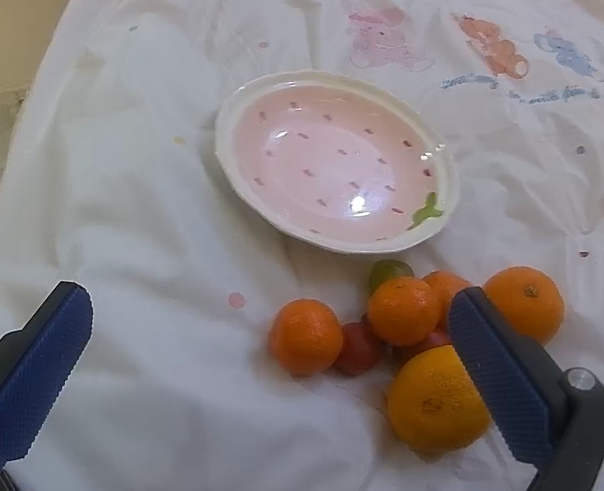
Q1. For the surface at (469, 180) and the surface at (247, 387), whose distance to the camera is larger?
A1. The surface at (469, 180).

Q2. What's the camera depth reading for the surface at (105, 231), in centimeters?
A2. Roughly 25.3 centimeters.

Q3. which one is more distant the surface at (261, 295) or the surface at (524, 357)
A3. The surface at (261, 295).

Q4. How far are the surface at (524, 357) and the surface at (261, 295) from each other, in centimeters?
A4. Roughly 19.3 centimeters.

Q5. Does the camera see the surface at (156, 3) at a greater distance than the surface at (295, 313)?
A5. Yes.

